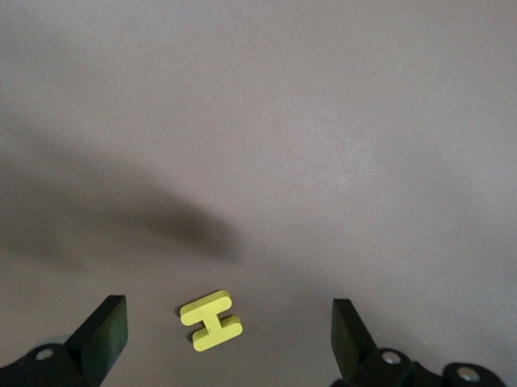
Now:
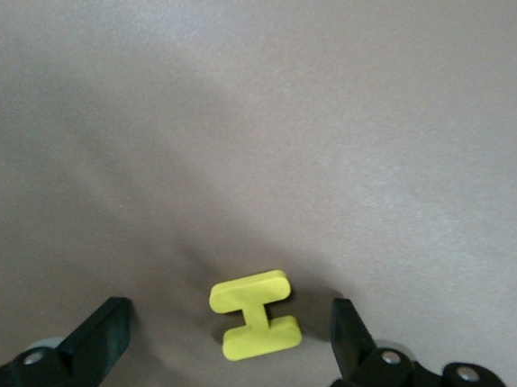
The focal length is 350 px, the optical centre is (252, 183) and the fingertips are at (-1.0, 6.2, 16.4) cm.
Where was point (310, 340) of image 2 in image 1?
[248, 329]
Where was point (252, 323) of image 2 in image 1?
[210, 327]
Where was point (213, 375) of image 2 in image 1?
[189, 361]
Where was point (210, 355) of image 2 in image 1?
[185, 350]
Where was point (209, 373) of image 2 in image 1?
[185, 360]
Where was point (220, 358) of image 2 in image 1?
[192, 350]
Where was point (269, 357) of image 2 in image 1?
[224, 345]
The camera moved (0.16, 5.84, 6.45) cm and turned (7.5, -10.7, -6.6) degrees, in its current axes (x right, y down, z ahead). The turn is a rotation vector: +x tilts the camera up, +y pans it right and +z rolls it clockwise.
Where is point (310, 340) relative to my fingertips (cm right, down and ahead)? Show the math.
Match in image 1: (248, 329)
Lens distortion: small
Corrected for the turn = (248, 329) rotated by (-7.5, 10.7, 6.6) degrees = (295, 391)
Disparity in y = 391 - 340 = 51 px
Pixels from centre = 391 - 183 = 208 px
Depth = (focal length * move down - pixels from centre * move ahead) / disparity = (350 * 5.84 - 208 * 6.45) / 51 = (2044 - 1341.6) / 51 = 702.4 / 51 = 13.8 cm
Right of the camera = (x - centre x) * depth / focal length = (310 - 252) * 13.8 / 350 = 2.3 cm
Down from the camera = (y - centre y) * depth / focal length = (340 - 183) * 13.8 / 350 = 6.2 cm
From the fingertips = (right, down, depth) - fingertips = (2.3, 6.2, 13.8) - (-1.0, 6.2, 16.4) = (3.3, 0.0, -2.6) cm
If I closed now, would that point be between the fingertips? maybe
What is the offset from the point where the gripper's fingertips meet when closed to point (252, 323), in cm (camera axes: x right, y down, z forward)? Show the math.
Match in image 1: (210, 327)
Lens distortion: small
Corrected for the turn = (210, 327) rotated by (-7.5, 10.7, 6.6) degrees = (255, 380)
Disparity in y = 380 - 323 = 57 px
Pixels from centre = 380 - 183 = 197 px
Depth = (focal length * move down - pixels from centre * move ahead) / disparity = (350 * 5.84 - 197 * 6.45) / 57 = (2044 - 1270.65) / 57 = 773.35 / 57 = 13.6 cm
Right of the camera = (x - centre x) * depth / focal length = (252 - 252) * 13.6 / 350 = 0.0 cm
Down from the camera = (y - centre y) * depth / focal length = (323 - 183) * 13.6 / 350 = 5.4 cm
From the fingertips = (right, down, depth) - fingertips = (0.0, 5.4, 13.6) - (-1.0, 6.2, 16.4) = (1.0, -0.8, -2.8) cm
If I closed now, would that point be between the fingertips? maybe
